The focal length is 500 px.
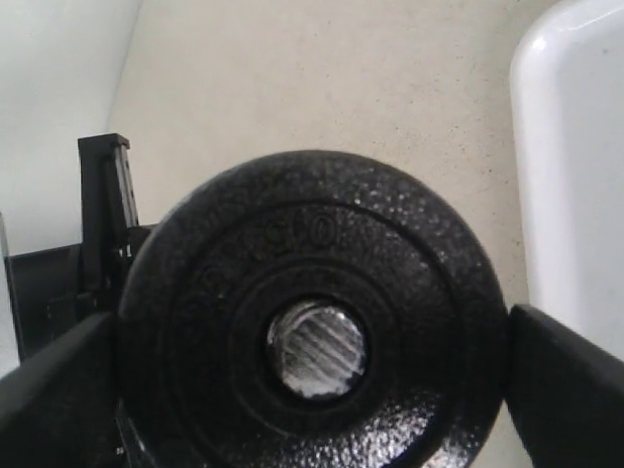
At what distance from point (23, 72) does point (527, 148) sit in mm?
704

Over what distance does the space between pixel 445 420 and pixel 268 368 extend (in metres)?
0.038

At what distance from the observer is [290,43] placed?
1.440ft

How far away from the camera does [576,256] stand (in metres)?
0.230

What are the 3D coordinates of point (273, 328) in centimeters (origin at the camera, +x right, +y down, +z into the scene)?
(-0.8, 1.9, 10.0)

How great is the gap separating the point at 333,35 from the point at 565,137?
8.52 inches

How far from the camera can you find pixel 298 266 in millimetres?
99

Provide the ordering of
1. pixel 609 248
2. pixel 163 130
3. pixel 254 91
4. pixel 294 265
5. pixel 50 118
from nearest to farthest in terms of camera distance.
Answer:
1. pixel 294 265
2. pixel 609 248
3. pixel 254 91
4. pixel 163 130
5. pixel 50 118

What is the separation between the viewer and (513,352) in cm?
10.5

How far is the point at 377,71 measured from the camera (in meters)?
0.348

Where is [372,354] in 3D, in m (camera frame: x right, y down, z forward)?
(0.012, 0.024, 0.100)

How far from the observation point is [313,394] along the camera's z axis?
0.284ft

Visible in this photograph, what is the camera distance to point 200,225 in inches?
3.94

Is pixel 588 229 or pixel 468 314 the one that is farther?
pixel 588 229

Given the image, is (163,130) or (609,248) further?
(163,130)

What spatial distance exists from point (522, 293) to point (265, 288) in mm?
187

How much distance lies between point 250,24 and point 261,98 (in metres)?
0.092

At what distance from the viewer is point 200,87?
0.575 meters

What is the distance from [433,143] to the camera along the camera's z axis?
0.990 ft

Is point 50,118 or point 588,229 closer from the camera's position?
point 588,229

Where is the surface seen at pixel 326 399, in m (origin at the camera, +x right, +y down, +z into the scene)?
(0.002, 0.026, 0.079)

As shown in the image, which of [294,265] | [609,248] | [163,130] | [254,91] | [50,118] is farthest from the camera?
[50,118]

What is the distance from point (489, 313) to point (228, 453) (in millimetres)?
61
